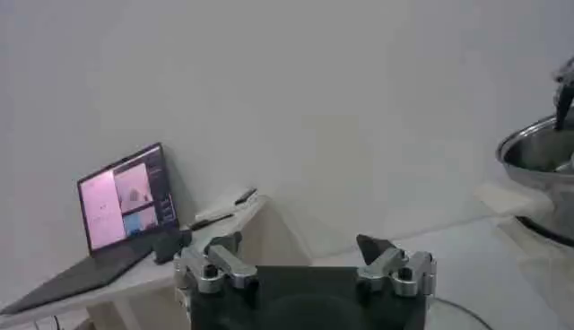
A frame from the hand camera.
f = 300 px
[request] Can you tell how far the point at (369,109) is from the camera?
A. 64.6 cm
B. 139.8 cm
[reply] A
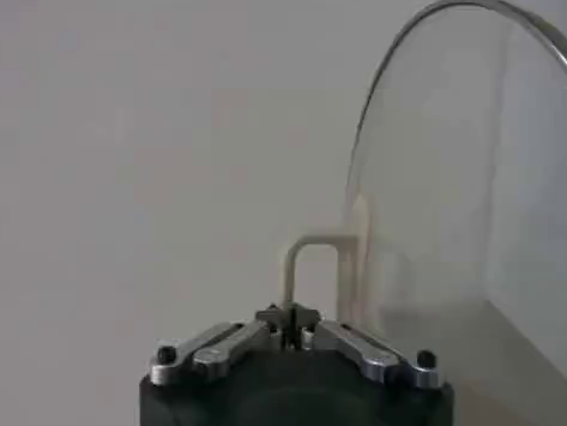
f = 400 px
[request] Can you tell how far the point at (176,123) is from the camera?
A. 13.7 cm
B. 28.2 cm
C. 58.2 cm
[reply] C
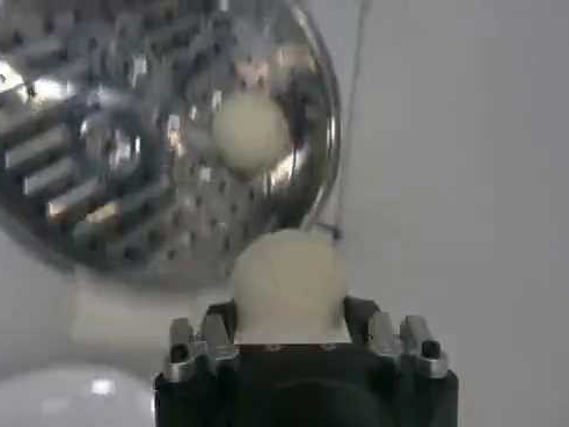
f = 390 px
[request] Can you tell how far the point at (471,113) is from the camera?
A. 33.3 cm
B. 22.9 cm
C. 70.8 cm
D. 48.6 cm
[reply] C
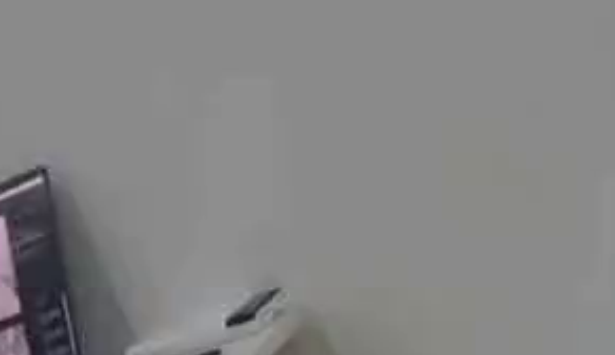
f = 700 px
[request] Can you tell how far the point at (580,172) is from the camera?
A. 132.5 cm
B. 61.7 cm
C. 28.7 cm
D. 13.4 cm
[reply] B
